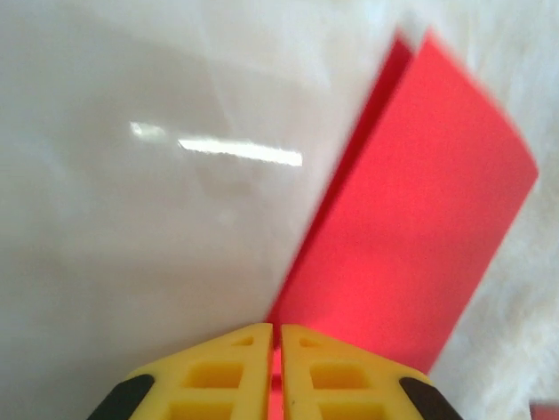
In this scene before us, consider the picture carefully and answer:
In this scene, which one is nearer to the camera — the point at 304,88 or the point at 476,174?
the point at 304,88

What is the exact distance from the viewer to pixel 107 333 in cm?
7.1

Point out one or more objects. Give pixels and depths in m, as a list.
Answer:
- sheet (423, 219): 0.110 m

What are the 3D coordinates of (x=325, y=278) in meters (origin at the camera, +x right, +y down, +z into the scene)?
(0.012, 0.018, 0.094)

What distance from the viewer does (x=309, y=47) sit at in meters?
0.076

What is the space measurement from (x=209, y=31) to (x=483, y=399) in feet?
0.797

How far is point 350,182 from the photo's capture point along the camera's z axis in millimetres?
90

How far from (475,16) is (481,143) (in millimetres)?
38

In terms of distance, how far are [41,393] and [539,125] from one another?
0.185 m

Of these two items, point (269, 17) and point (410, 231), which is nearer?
point (269, 17)

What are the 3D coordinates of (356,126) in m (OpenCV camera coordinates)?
(0.020, -0.021, 0.090)

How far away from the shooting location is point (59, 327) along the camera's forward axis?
65 millimetres

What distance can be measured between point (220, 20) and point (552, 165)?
0.169 meters

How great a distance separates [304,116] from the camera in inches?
3.18

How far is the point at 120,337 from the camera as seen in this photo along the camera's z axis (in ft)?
0.237

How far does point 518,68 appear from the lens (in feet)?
0.404

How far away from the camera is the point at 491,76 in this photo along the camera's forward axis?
0.379 feet

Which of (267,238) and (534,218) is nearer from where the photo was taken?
(267,238)
